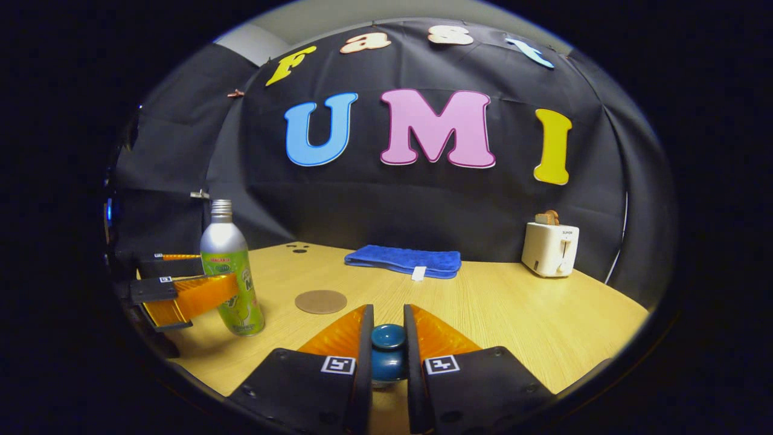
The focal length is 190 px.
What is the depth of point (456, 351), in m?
0.073
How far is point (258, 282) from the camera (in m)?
0.390
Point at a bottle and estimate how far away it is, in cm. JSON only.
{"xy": [224, 243], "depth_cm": 15.2}
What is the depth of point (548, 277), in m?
0.418
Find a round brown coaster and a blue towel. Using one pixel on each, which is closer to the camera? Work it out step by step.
Round brown coaster: at (317, 301), depth ≈ 33.5 cm
Blue towel: at (395, 258), depth ≈ 62.8 cm
Comparison: 33.5 < 62.8
Closer to the camera: round brown coaster
